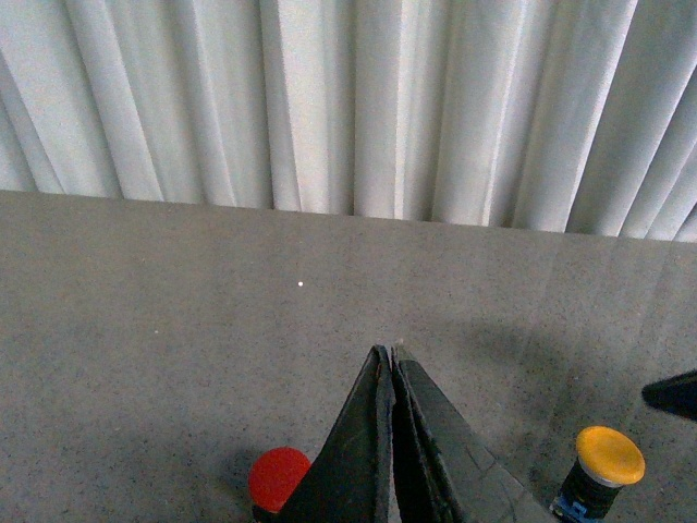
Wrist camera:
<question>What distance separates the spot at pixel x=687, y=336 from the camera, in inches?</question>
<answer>~18.7 in.</answer>
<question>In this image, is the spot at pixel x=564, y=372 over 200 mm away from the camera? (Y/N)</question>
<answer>Y.</answer>
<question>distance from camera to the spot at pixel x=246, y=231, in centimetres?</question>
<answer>~68.3 cm.</answer>
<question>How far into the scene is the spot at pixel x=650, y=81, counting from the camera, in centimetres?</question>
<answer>~53.7 cm.</answer>
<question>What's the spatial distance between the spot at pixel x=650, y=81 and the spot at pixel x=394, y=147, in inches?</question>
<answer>~13.0 in.</answer>
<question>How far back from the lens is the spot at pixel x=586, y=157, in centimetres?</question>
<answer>~60.4 cm.</answer>
